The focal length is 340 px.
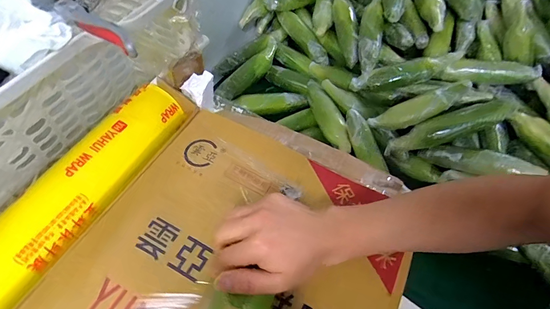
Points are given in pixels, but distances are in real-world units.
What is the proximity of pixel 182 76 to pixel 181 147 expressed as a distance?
111 millimetres

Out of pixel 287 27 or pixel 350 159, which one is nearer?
pixel 350 159

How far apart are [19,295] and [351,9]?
85.3 cm

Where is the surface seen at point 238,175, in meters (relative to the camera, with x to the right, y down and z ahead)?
(-0.046, 0.027, 0.422)

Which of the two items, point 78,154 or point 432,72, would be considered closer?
point 78,154

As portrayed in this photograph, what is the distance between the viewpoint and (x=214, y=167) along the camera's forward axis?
16.80 inches

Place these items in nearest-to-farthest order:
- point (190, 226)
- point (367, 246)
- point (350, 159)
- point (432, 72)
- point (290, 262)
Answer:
point (290, 262) → point (367, 246) → point (190, 226) → point (350, 159) → point (432, 72)

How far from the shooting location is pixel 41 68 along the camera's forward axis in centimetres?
30.8

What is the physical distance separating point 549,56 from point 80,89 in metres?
0.93

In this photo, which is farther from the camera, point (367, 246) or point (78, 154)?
point (78, 154)

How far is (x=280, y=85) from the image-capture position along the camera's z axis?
0.92 m

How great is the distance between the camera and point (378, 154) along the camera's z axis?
2.344 ft

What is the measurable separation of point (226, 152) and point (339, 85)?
0.47 m

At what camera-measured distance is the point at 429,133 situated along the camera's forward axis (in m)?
0.71

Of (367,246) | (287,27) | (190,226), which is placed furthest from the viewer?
(287,27)

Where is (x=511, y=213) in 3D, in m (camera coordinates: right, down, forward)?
(0.219, 0.055, 0.312)

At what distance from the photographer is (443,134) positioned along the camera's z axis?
0.71 m

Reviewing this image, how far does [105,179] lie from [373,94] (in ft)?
1.99

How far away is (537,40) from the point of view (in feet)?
2.39

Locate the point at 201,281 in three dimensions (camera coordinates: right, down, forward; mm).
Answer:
(-77, 132, 349)

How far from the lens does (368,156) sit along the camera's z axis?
70.8cm

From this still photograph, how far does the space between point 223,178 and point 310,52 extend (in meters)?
0.61

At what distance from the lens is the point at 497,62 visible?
75.8 cm
